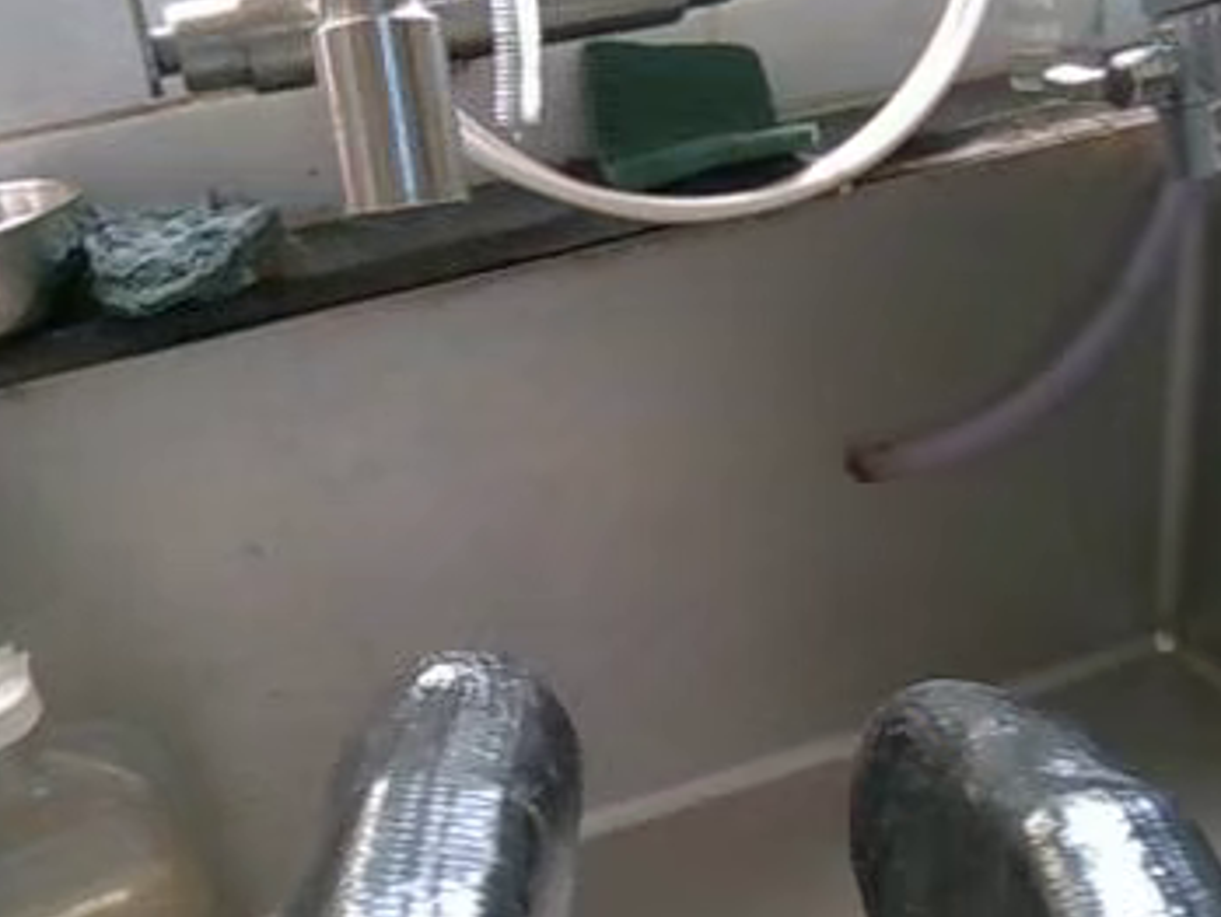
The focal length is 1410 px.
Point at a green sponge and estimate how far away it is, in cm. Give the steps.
Location: (676, 110)
Endpoints: (589, 115), (774, 115)
Apparent size = 774 − 589 = 185 px
Actual size ≈ 6.4 cm
Distance from the camera = focal length × actual size / apparent size = 1410 × 6.4 / 185 = 48.8 cm
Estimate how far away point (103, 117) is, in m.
0.42
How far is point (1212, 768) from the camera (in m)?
0.54
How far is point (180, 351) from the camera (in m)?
0.41
